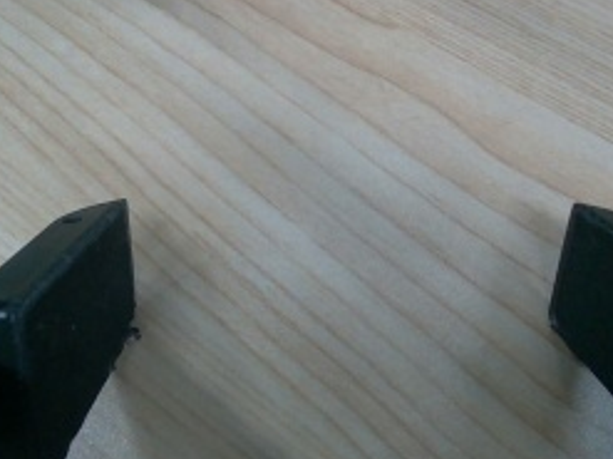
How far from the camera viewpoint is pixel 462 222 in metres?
0.11

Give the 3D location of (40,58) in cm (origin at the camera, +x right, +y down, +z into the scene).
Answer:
(-6.5, -4.2, 12.8)

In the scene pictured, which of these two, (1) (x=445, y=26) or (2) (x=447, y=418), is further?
(1) (x=445, y=26)

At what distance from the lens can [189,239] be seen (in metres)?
0.11

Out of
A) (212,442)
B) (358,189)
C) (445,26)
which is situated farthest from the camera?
(445,26)

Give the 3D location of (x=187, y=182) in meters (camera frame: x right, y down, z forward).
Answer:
(-0.026, -0.010, 0.115)

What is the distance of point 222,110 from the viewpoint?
0.12 meters

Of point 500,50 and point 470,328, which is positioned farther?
point 500,50

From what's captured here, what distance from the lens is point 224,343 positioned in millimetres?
100

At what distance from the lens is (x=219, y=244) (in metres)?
0.11

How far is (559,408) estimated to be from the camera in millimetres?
97

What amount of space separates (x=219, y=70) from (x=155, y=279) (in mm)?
54

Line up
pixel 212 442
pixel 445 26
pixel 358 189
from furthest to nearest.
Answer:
pixel 445 26 → pixel 358 189 → pixel 212 442

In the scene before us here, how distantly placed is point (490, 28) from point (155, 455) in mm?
123

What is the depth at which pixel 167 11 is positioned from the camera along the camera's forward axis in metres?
0.14

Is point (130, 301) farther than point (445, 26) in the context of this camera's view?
No

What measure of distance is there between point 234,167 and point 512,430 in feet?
0.24

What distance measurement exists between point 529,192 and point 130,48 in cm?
9.9

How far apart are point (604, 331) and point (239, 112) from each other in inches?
3.30

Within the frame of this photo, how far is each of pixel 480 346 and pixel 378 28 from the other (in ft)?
0.27

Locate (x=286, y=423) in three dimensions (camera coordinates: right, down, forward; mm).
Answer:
(-4, 34, 95)

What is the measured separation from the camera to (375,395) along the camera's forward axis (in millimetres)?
97

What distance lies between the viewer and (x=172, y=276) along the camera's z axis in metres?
0.11
